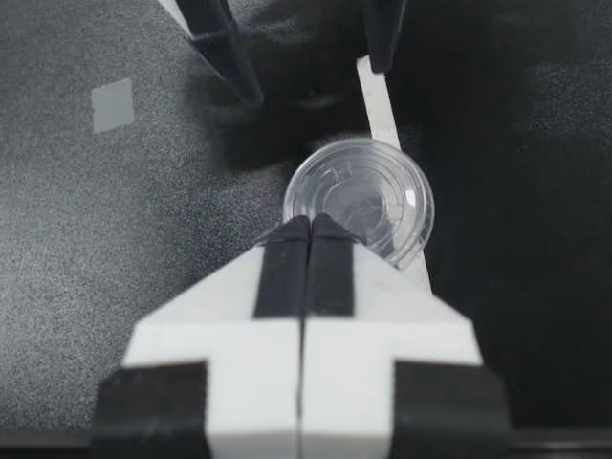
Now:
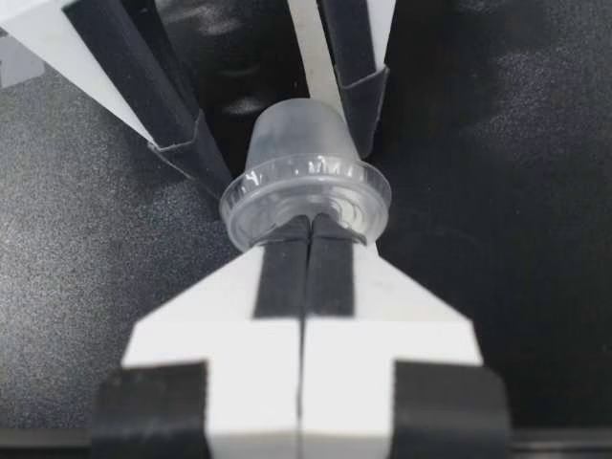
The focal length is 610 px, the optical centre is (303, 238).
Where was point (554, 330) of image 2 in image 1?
[594, 378]
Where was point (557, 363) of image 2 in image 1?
[596, 409]
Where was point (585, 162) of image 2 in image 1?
out of view
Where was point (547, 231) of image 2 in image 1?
[589, 288]
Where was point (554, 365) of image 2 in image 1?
[594, 411]
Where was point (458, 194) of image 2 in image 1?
[508, 251]
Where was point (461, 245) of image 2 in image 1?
[510, 296]
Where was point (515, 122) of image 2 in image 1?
[562, 190]
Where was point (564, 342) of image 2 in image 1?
[604, 390]
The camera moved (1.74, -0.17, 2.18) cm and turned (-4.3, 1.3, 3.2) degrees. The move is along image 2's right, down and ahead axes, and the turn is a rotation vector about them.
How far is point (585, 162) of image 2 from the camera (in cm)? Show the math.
Match in image 1: out of view, so can't triangulate
Depth ≈ 17.6 cm
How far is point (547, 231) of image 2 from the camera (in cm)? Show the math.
Match in image 1: (589, 288)
Lens distortion: small
With the camera's turn undone = (589, 288) rotated by (4.3, -1.3, -3.2) degrees = (573, 226)
Parallax in x = 573 - 547 = 26 px
Pixels from centre = 573 - 303 = 270 px
Depth = (focal length × move right - pixels from centre × move ahead) / parallax = (610 × 1.74 - 270 × 2.18) / 26 = (1061.4 - 588.6) / 26 = 472.8 / 26 = 18.2 cm
